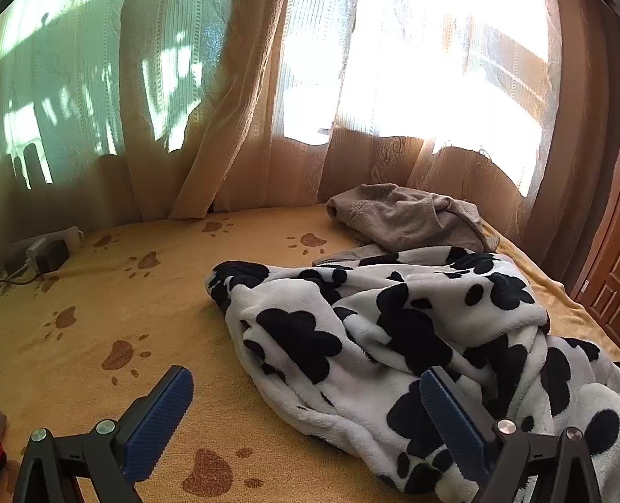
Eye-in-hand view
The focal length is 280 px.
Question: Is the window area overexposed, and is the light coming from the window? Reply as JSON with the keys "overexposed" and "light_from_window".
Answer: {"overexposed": true, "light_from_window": true}

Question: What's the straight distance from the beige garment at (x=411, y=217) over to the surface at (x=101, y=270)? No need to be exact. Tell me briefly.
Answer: roughly 50 cm

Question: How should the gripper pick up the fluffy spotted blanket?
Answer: Pinch a raised fold, then lift slowly.

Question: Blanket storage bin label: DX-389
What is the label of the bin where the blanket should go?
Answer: DX-389

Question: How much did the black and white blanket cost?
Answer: Can't tell from the photo.

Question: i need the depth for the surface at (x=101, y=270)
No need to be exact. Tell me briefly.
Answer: About 35 cm.

